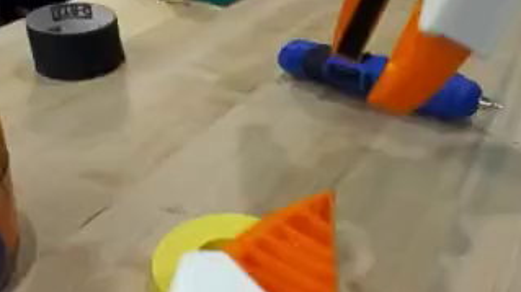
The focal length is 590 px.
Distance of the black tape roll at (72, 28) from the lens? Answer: About 57.4cm
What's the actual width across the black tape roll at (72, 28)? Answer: About 8.1cm
